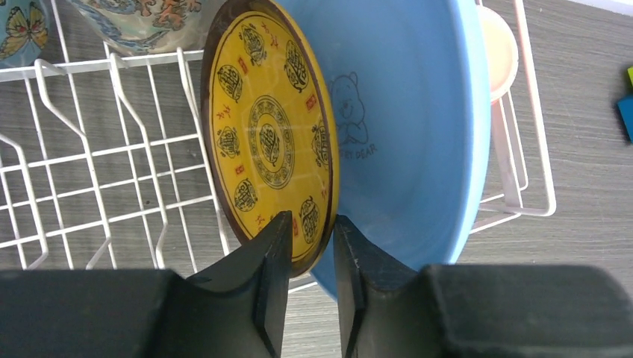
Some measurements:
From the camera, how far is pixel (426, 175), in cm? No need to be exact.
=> About 12 centimeters
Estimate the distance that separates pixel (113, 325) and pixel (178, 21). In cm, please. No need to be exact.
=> About 20 centimeters
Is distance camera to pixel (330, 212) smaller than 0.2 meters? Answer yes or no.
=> Yes
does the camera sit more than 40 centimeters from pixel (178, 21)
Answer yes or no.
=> No
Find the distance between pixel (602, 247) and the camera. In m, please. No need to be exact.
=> About 0.40 meters
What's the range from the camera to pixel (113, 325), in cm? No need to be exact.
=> About 3 centimeters
